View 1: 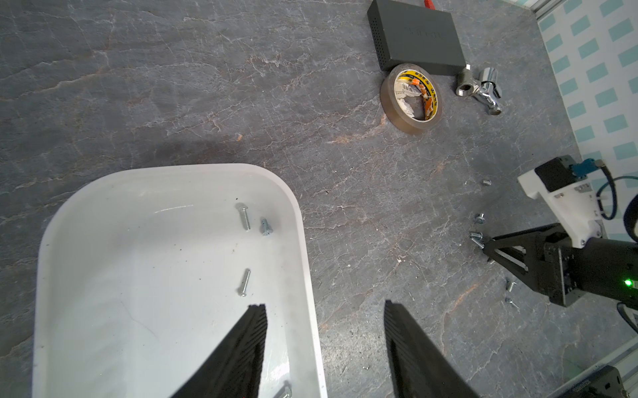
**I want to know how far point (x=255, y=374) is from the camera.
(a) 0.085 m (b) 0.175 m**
(a)

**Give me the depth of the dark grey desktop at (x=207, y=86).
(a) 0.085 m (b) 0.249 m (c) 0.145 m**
(b)

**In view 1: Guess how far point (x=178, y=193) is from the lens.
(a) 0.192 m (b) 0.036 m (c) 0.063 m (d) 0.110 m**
(a)

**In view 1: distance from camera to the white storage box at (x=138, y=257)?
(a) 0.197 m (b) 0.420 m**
(a)

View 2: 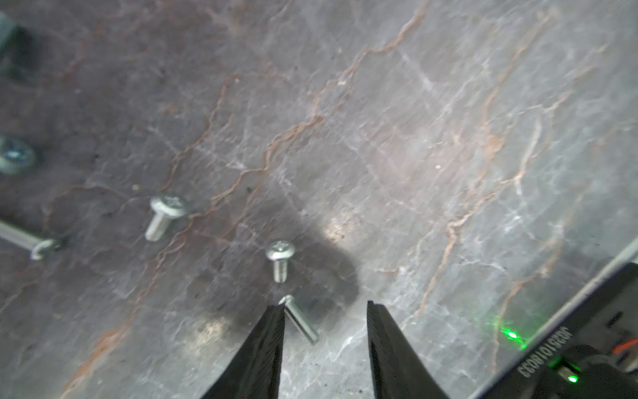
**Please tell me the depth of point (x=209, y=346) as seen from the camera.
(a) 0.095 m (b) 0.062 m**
(a)

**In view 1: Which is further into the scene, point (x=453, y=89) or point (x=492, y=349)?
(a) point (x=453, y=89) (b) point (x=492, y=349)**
(a)

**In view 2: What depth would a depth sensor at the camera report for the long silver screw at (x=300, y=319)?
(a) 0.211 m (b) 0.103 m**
(b)

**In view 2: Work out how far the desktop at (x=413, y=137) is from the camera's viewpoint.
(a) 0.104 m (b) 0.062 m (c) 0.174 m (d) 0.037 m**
(a)

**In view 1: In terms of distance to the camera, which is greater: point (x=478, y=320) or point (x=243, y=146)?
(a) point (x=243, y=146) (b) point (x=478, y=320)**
(b)

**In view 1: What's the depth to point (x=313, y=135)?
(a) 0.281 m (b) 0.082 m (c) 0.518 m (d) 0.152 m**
(a)

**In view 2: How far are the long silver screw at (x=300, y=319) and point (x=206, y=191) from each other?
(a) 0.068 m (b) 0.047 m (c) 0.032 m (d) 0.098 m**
(a)

